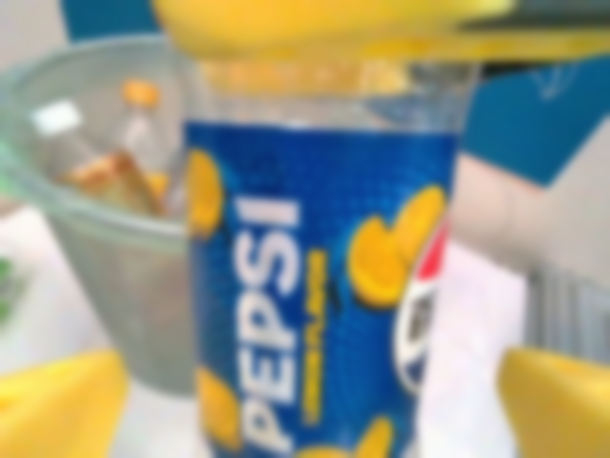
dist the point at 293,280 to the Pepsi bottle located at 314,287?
0.4 cm
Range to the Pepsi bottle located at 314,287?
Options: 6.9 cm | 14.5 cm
6.9 cm
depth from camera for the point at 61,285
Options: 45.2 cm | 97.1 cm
45.2 cm
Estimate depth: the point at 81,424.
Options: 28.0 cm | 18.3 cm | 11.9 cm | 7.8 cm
7.8 cm
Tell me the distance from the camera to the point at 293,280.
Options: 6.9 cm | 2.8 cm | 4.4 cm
6.9 cm
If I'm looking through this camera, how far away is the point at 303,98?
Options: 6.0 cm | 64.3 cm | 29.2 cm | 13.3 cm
6.0 cm
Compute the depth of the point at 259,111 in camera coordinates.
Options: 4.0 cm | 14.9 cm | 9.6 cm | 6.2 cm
6.2 cm
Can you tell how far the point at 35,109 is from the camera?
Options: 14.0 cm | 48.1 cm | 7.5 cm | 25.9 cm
25.9 cm
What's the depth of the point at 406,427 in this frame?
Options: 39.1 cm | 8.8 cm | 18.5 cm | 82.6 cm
8.8 cm
